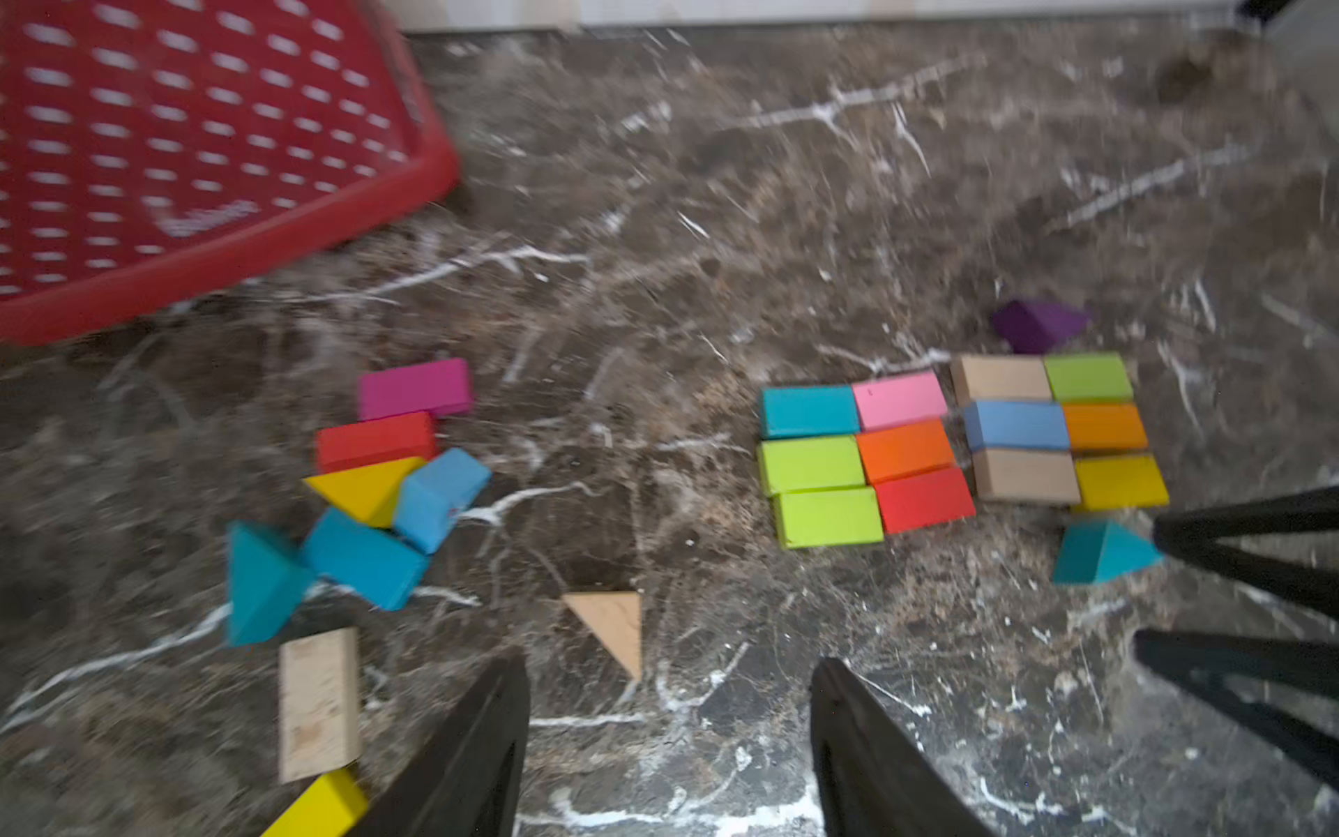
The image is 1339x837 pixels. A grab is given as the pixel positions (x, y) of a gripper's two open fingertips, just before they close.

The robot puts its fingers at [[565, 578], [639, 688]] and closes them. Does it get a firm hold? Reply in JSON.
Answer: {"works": true}

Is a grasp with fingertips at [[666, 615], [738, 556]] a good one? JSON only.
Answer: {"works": false, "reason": "misses"}

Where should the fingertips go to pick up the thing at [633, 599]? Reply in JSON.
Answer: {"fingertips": [[554, 634], [664, 606]]}

